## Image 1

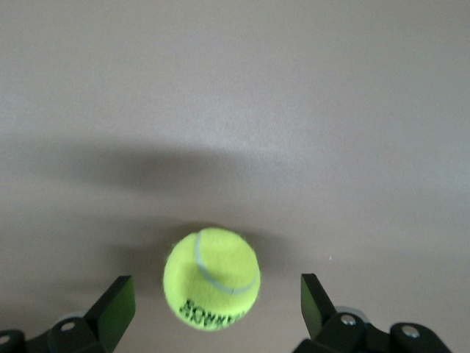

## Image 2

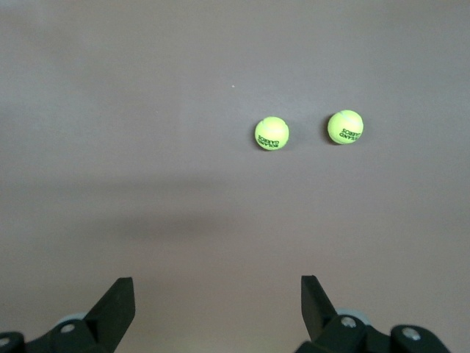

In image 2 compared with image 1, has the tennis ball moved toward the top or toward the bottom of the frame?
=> toward the top
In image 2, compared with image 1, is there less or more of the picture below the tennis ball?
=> more
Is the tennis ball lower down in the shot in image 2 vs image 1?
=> no
